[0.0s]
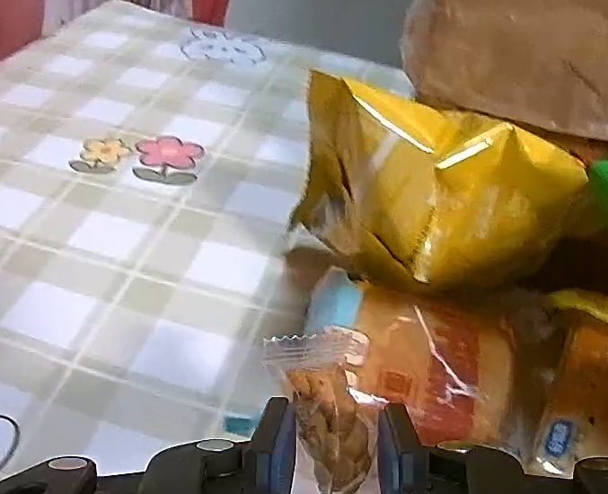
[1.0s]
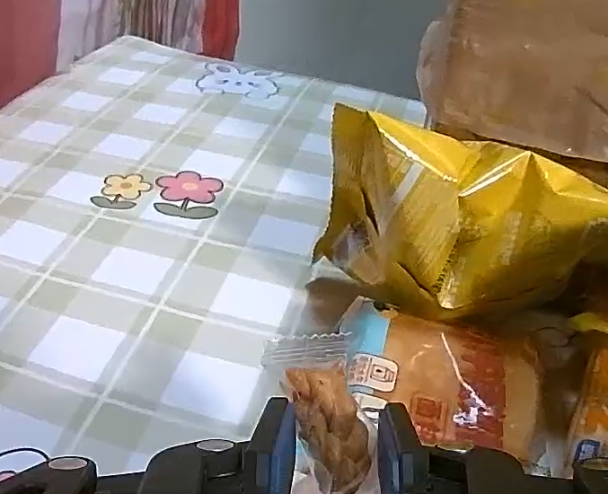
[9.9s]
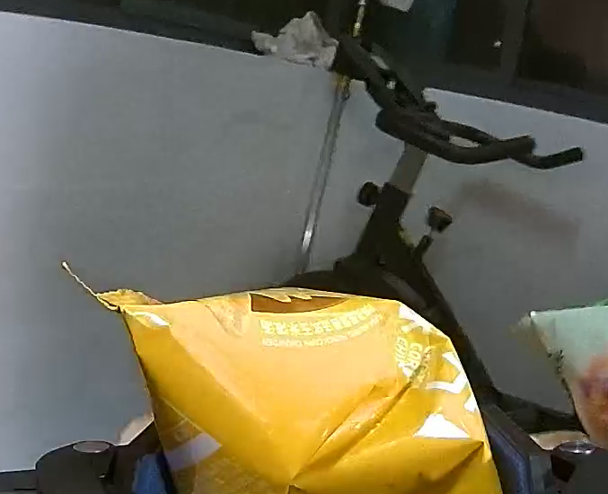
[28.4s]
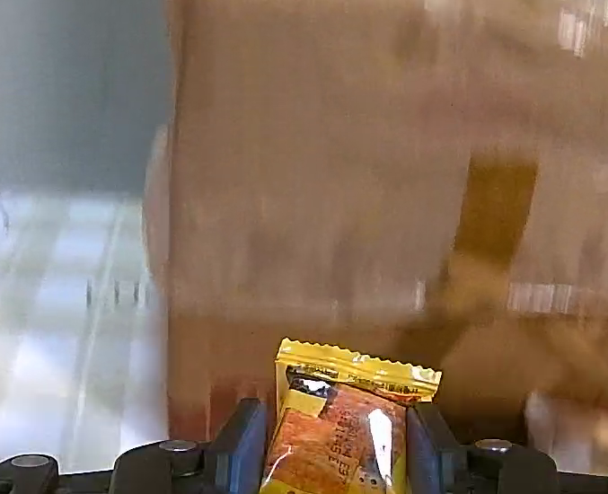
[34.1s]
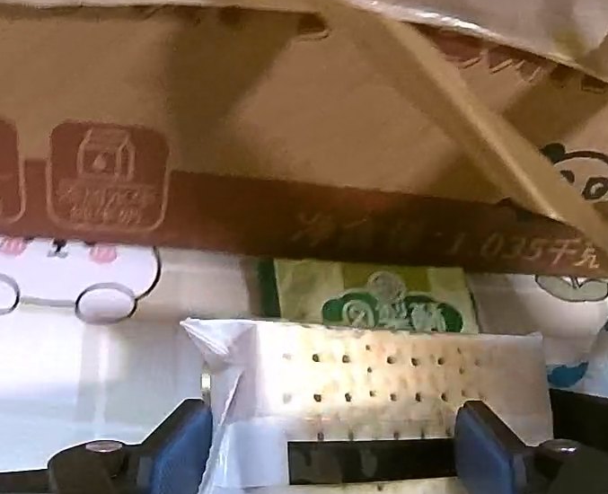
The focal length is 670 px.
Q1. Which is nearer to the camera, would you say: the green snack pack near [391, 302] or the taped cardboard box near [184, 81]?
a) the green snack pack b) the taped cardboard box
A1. b

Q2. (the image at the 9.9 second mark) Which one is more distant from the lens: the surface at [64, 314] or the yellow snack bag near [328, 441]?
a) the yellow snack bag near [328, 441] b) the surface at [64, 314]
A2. b

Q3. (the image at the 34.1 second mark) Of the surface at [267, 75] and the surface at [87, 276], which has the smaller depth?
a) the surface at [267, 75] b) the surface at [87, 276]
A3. a

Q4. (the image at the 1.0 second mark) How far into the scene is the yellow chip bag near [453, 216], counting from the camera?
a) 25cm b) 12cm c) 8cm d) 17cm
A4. a

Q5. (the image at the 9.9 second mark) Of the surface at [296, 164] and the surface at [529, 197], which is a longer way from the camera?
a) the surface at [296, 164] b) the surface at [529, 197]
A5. a

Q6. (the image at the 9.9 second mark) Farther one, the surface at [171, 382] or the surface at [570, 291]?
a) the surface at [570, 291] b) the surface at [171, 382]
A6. a

